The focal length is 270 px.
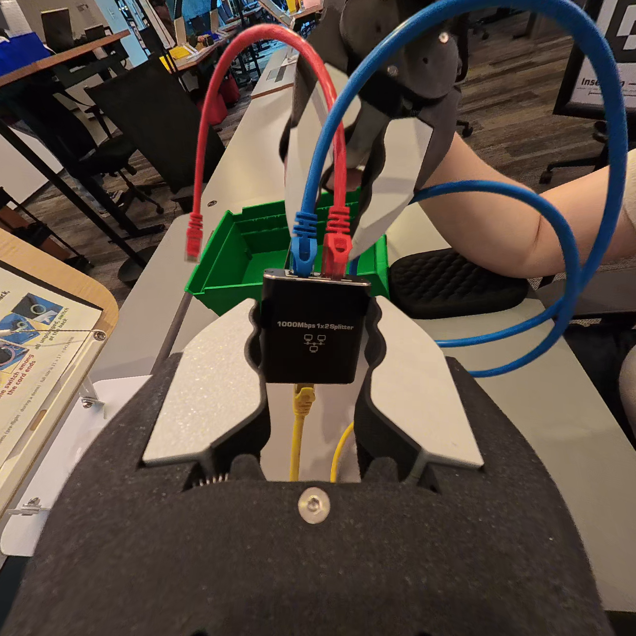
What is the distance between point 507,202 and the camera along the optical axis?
307 mm

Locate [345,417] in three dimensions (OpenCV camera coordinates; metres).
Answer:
(0.035, 0.124, 0.331)

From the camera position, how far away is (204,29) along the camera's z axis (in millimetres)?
4510

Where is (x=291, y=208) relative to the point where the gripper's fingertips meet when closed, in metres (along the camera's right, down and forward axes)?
(-0.012, -0.048, -0.005)

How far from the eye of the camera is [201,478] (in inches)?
2.45

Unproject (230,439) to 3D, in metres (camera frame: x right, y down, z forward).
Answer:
(-0.021, 0.029, 0.065)

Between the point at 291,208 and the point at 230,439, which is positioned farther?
the point at 291,208

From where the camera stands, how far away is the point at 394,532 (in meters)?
0.05

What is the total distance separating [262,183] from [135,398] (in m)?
0.90

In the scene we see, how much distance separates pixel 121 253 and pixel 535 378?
2831 mm

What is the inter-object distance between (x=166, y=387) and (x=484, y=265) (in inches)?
15.86

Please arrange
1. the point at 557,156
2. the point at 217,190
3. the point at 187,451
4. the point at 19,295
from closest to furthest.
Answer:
the point at 187,451 → the point at 19,295 → the point at 217,190 → the point at 557,156

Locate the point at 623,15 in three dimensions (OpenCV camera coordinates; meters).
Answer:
(0.533, -0.528, 0.466)

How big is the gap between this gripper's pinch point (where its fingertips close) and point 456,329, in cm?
29.5

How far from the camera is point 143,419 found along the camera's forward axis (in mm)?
68

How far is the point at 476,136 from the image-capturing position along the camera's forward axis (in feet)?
6.63

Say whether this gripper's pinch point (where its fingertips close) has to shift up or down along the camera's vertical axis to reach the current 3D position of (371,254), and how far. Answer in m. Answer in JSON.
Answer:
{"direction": "up", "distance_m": 0.108}

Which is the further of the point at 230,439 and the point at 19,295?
the point at 19,295

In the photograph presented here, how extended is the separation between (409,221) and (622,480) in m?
0.45

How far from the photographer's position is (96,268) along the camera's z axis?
2228 mm

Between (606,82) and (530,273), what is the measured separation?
296 millimetres

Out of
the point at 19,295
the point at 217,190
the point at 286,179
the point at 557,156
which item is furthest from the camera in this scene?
the point at 557,156

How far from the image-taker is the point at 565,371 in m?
0.30

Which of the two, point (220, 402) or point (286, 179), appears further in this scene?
point (286, 179)

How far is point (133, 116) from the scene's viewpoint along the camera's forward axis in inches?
43.23

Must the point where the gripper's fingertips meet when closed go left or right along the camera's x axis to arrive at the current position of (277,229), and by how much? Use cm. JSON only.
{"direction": "left", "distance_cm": 7.9}

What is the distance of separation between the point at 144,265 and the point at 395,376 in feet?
7.48
